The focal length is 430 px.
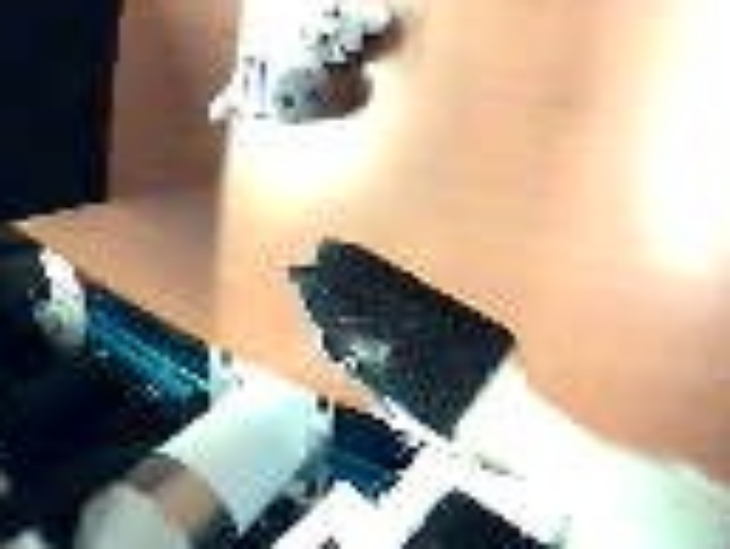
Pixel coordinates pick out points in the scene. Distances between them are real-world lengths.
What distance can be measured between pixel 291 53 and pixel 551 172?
159 mm

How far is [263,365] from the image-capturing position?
14.13 inches

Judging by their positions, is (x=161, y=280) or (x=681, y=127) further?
(x=161, y=280)

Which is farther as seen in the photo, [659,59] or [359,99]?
[359,99]

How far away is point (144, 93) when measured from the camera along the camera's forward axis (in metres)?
0.319

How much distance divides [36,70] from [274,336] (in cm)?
29.3

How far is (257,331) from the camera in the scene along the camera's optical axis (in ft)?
1.144

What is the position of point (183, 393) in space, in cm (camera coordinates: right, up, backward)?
(-21.0, -15.0, -49.4)

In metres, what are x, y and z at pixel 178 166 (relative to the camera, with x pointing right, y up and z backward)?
(-0.157, 0.084, -0.329)

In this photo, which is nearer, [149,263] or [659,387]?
[659,387]

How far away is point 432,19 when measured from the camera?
0.700ft

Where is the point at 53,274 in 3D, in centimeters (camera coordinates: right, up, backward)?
(-104.5, -6.2, -126.0)

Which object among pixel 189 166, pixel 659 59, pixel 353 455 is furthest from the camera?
pixel 353 455

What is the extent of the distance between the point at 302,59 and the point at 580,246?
7.41 inches

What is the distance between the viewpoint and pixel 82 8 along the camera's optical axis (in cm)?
26.5

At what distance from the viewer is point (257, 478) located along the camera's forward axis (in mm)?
344

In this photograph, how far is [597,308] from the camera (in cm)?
23.7

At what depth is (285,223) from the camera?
302 millimetres

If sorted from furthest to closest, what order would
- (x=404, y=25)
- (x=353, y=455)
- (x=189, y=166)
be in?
1. (x=353, y=455)
2. (x=189, y=166)
3. (x=404, y=25)

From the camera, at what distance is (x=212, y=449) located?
0.330m

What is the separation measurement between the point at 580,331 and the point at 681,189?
9.8cm

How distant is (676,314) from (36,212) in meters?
0.478

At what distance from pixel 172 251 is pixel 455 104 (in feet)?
0.900
